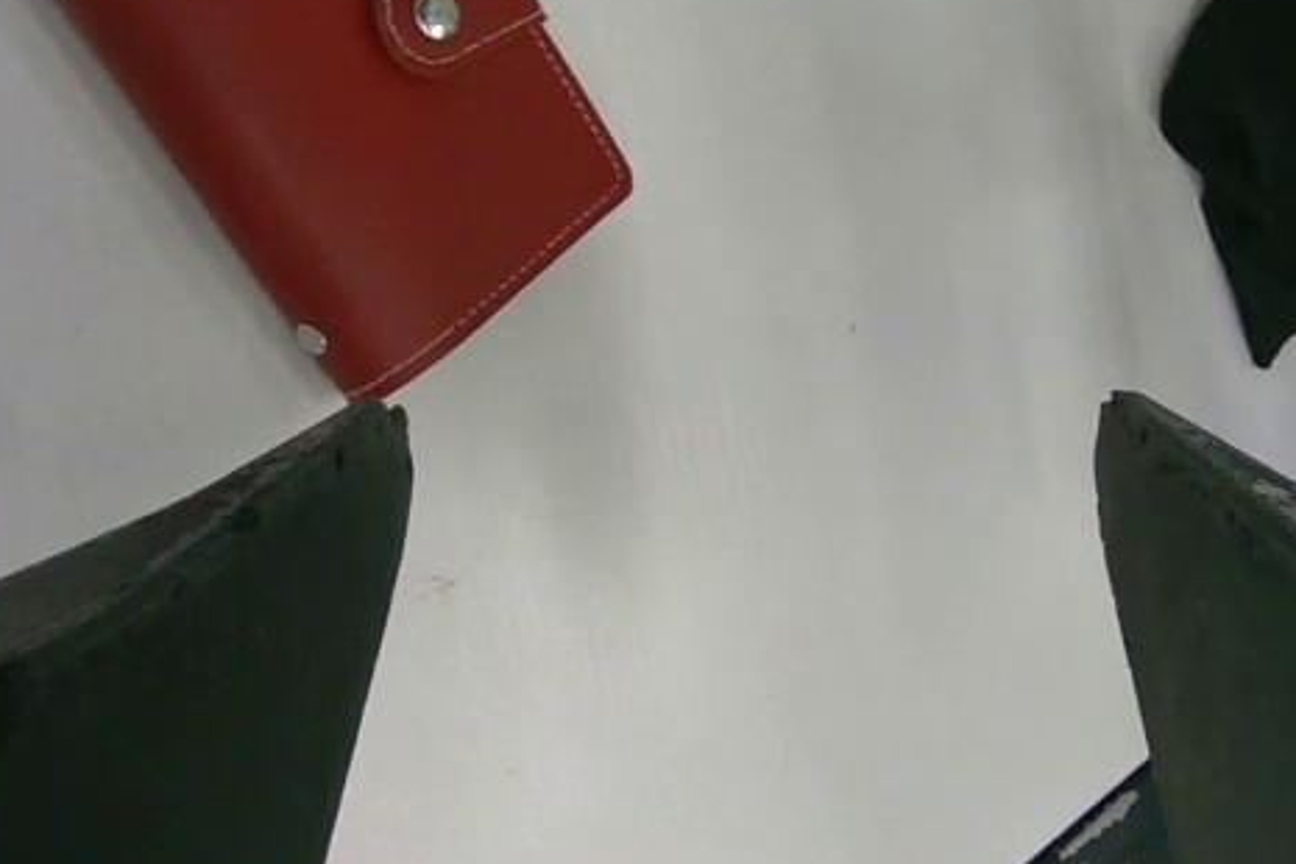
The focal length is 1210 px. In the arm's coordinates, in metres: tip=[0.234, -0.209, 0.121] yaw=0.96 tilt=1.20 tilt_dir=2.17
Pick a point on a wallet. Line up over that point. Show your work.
Wallet: pixel (319, 171)
Where the gripper would land: (353, 447)
Offset right in the image ≈ -0.019 m
Offset up in the image ≈ 0.048 m
Image right, in the arm's axes = (cos(yaw), sin(yaw)) = (cos(0.96), sin(0.96)) = (0.574, 0.819)
Image up, in the arm's axes = (-sin(yaw), cos(yaw)) = (-0.819, 0.574)
Move = offset right × image right + offset up × image up = -0.019 × (0.574, 0.819) + 0.048 × (-0.819, 0.574) = (-0.050, 0.012) m
New position = tip + move = (0.234, -0.209) + (-0.050, 0.012) = (0.184, -0.197) m
Distance to move = √((-0.050)² + 0.012²) = 0.051 m
Lined up already (within 0.02 m)? 0.051 ≥ 0.02, so no
